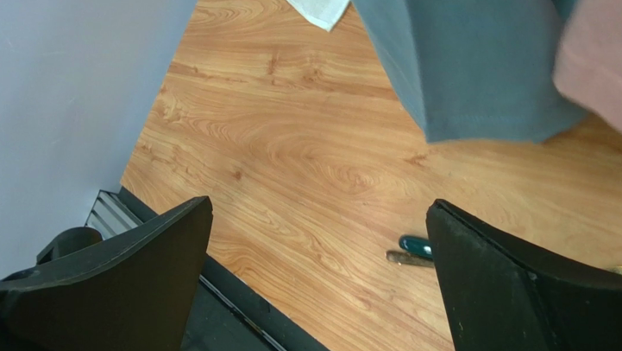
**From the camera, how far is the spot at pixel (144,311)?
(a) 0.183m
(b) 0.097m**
b

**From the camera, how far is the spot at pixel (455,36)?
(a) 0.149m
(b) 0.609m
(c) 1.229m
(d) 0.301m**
a

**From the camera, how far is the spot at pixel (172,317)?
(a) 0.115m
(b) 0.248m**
a

